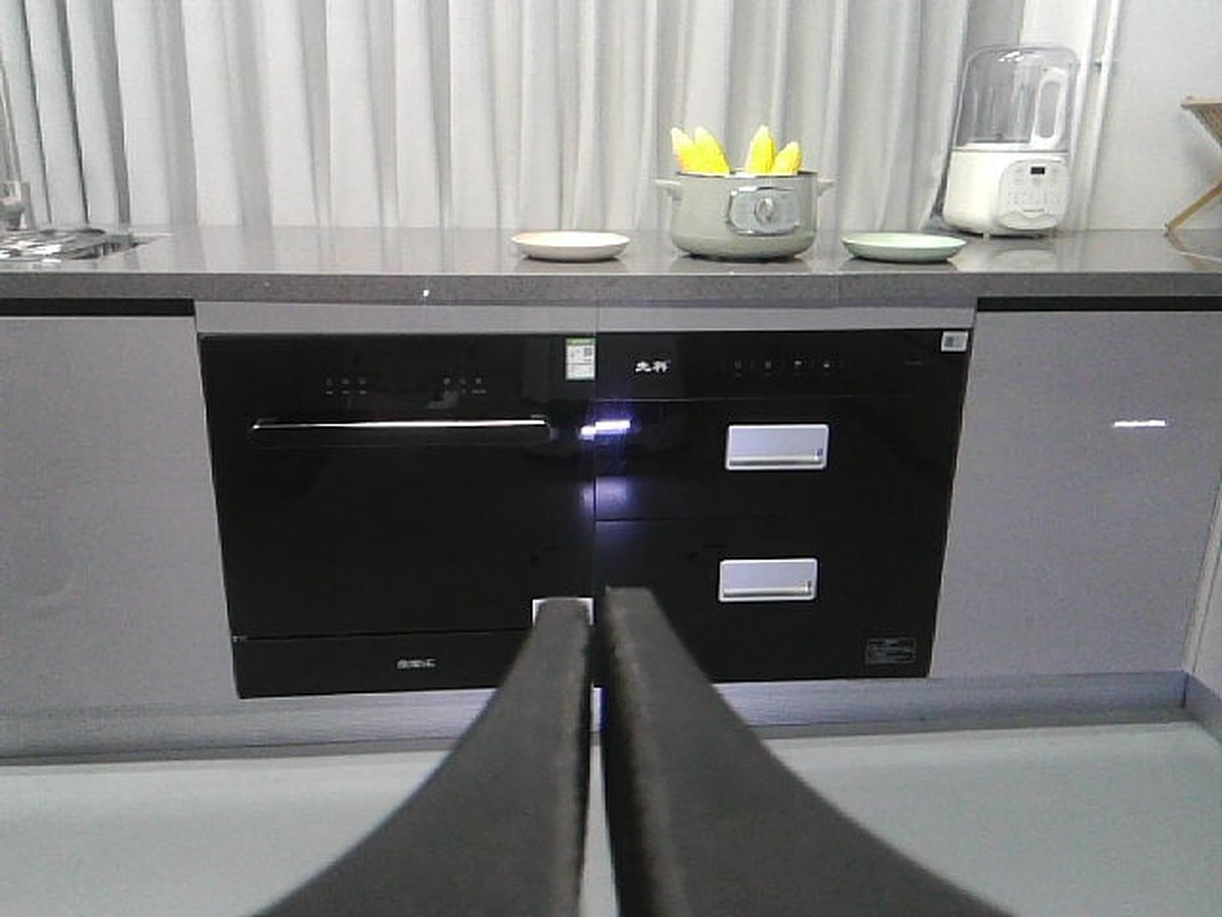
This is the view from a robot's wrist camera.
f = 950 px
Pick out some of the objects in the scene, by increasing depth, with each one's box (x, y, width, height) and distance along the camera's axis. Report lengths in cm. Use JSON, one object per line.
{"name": "silver cooking pot", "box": [657, 172, 175, 88], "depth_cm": 148.3}
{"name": "black built-in oven", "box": [200, 334, 394, 363], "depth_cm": 149.4}
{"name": "white bowl", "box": [842, 233, 124, 29], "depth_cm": 153.9}
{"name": "black built-in oven", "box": [596, 331, 372, 351], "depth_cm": 154.4}
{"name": "yellow corn", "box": [670, 128, 31, 44], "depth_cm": 157.9}
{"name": "white bowl", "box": [512, 231, 118, 31], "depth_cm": 160.3}
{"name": "yellow corn", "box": [769, 141, 33, 35], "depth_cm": 161.7}
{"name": "yellow corn", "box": [693, 126, 36, 48], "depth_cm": 163.7}
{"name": "yellow corn", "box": [743, 124, 32, 50], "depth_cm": 164.3}
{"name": "white blender", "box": [941, 44, 138, 191], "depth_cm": 182.3}

